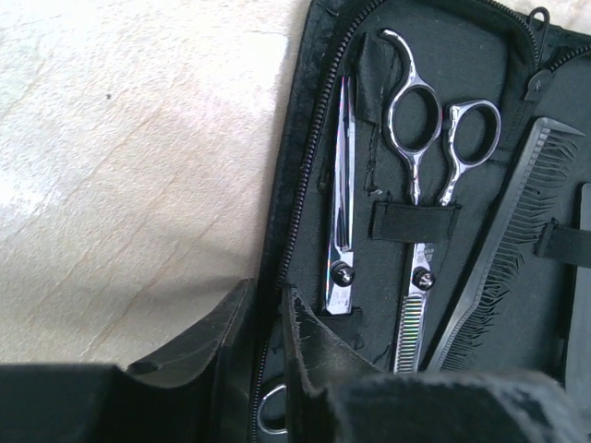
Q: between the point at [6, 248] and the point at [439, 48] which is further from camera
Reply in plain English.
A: The point at [439, 48] is the farther one.
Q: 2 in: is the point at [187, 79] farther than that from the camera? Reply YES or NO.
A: YES
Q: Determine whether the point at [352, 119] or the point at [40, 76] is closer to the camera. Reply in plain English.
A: Looks like the point at [40, 76].
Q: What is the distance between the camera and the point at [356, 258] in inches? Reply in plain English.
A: Depth: 6.5 in.
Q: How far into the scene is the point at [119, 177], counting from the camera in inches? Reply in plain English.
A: I'd say 5.1 in.
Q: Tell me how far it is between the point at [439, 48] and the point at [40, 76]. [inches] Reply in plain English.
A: Estimated: 5.4 in.
